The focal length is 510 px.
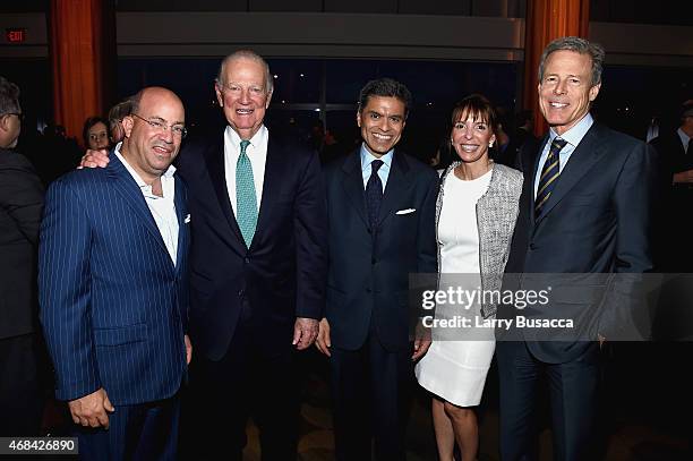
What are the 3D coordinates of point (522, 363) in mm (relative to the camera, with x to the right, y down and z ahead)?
(664, 500, 1939)

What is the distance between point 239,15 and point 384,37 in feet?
9.09

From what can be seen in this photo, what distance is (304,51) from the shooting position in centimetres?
992

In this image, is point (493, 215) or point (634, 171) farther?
point (493, 215)

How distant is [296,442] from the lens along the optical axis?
223 centimetres

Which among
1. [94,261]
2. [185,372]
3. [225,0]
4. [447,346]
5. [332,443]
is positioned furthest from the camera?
[225,0]

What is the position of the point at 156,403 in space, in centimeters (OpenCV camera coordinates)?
(-67, 61, 181)

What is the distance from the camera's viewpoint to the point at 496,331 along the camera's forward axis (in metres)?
2.09

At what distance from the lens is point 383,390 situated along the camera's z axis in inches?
85.4

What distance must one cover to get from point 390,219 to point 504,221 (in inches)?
18.2

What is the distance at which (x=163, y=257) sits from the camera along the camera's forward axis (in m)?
1.70

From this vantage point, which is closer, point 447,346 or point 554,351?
point 554,351

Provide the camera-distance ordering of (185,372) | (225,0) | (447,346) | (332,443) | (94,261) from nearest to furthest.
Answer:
1. (94,261)
2. (185,372)
3. (447,346)
4. (332,443)
5. (225,0)

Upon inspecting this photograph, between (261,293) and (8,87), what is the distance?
4.20 feet

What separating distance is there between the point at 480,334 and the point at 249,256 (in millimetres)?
1036

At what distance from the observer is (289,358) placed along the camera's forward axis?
2.15 m

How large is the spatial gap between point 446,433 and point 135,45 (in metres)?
9.82

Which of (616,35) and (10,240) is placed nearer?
(10,240)

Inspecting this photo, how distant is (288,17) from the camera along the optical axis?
978 cm

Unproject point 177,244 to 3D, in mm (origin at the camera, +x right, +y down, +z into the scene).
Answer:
(-599, 48, 1820)

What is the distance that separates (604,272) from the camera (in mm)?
1799

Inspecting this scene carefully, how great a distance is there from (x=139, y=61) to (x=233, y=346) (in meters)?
10.1

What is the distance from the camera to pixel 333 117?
1144 centimetres
